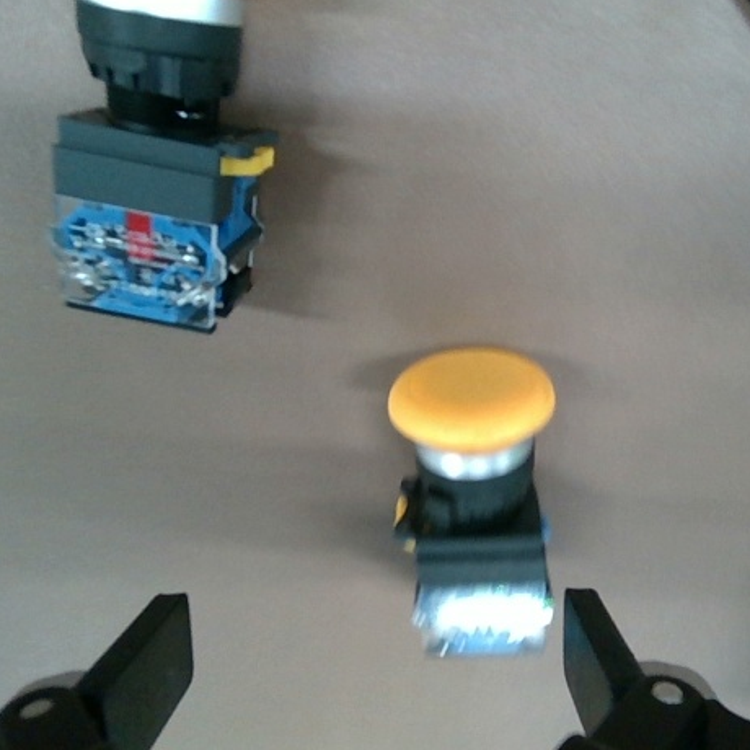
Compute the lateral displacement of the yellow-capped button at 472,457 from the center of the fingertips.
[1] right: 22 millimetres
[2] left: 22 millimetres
1
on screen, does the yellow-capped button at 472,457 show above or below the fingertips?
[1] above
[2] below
1
